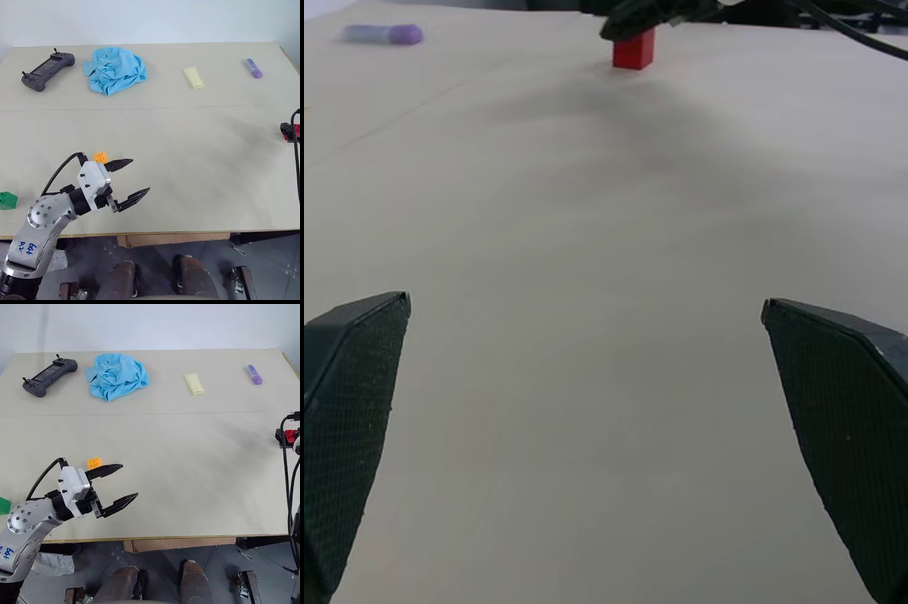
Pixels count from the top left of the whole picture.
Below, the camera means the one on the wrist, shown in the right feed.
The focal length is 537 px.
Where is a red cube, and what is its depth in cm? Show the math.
Location: (632, 49)
Opposite edges: (613, 49), (654, 49)
Size in the image = 654 - 613 = 41 px
Real size ~ 4.1 cm
Depth = focal length * real size / size in the image = 537 * 4.1 / 41 = 53.7 cm
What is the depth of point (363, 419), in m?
0.077
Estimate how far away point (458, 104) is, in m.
0.498
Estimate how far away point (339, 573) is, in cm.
6.9
